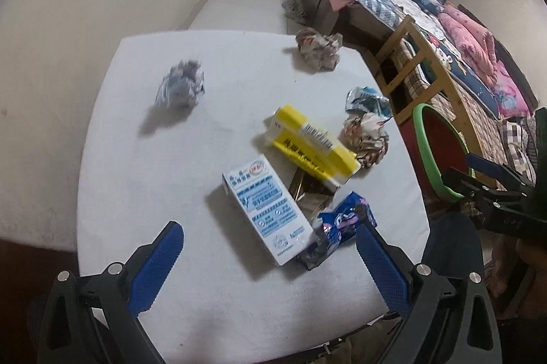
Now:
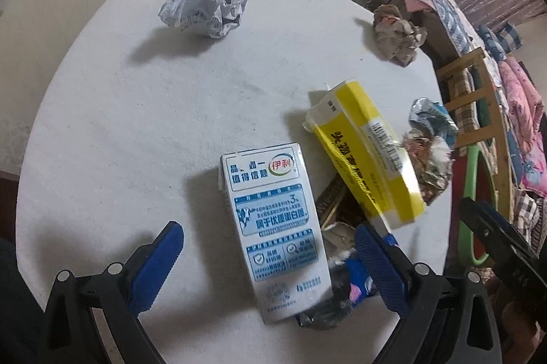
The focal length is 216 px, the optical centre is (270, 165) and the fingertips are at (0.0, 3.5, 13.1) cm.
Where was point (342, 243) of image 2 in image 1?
[317, 208]
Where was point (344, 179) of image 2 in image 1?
[300, 165]
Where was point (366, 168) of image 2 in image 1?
[311, 154]
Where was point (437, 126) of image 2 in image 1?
[371, 104]
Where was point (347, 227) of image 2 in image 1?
[315, 195]
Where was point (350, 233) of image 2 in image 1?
[320, 199]
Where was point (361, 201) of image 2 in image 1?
[314, 174]
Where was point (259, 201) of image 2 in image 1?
[250, 191]
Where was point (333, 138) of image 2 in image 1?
[285, 143]
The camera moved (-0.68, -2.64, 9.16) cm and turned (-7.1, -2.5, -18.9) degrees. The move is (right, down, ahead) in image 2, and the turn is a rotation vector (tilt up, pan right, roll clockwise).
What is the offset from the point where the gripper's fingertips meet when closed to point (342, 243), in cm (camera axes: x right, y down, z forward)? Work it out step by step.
Same point in image 1: (317, 208)
Lens distortion: too large to triangulate
Estimated depth ≈ 14.4 cm
Right of the camera ≈ 5.3 cm
Down from the camera ≈ 5.8 cm
Offset = (right, down, depth) - fingertips = (5.3, 5.8, 14.4) - (0.0, 3.5, 13.1) = (5.3, 2.3, 1.3) cm
Would the fingertips close on that exact spot? no
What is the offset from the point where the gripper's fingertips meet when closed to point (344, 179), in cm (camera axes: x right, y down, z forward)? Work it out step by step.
Same point in image 1: (300, 165)
Lens distortion: too large to triangulate
Estimated depth ≈ 15.1 cm
Right of the camera ≈ 5.4 cm
Down from the camera ≈ 1.0 cm
Offset = (right, down, depth) - fingertips = (5.4, 1.0, 15.1) - (0.0, 3.5, 13.1) = (5.4, -2.5, 2.0) cm
Would the fingertips close on that exact spot? no
